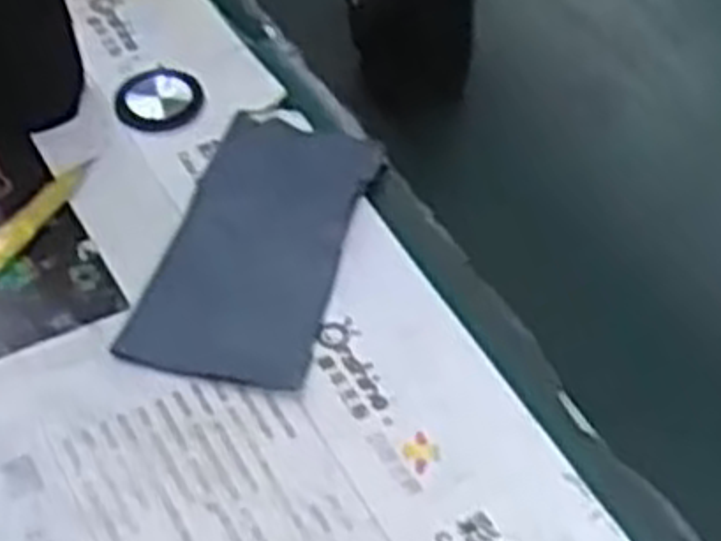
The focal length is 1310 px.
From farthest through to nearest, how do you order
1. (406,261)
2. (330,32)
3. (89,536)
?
(330,32) > (406,261) > (89,536)

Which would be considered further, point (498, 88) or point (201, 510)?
point (498, 88)

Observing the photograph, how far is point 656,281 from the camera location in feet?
2.39

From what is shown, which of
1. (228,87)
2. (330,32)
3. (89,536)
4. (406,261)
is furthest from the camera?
(330,32)

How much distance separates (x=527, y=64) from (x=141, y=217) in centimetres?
22.9

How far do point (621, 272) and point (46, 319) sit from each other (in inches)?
13.01

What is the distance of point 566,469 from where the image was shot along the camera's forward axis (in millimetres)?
547

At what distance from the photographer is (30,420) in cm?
55.6

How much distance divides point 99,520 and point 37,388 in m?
0.07

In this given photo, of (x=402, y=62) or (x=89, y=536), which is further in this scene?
(x=402, y=62)

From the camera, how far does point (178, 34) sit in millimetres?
714

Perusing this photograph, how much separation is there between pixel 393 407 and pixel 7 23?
26.8 cm

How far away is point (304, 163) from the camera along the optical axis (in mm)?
658

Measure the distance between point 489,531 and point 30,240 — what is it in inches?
10.02

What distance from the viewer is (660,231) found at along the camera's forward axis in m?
0.74

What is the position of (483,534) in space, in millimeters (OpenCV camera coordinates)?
(50, 106, 526)

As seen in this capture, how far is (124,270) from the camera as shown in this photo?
0.61 meters

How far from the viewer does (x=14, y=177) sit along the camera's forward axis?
653 millimetres

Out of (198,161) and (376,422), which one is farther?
(198,161)

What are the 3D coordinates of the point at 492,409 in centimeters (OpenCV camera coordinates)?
(5.7, 6.0, 56.2)

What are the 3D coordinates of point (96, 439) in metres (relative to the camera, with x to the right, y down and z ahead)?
(-0.111, 0.071, 0.551)

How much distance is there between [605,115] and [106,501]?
0.35 m

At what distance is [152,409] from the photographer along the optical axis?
0.56 meters
